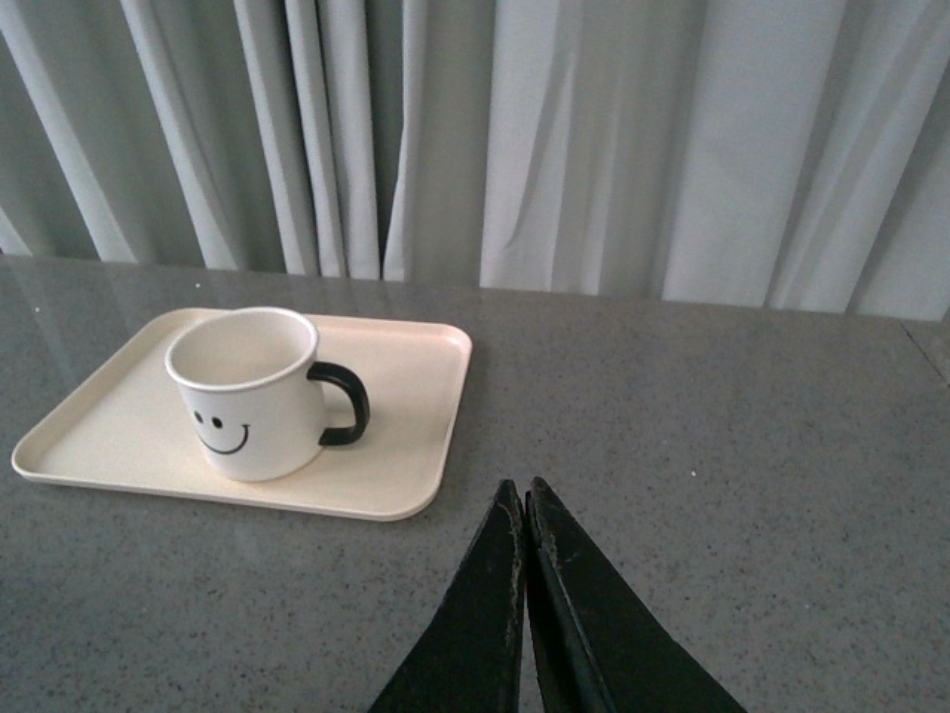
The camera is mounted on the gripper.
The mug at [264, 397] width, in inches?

3.5 in

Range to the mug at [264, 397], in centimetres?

35.7 cm

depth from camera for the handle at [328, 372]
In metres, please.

0.380 m

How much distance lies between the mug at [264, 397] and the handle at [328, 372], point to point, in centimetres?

4.3 cm

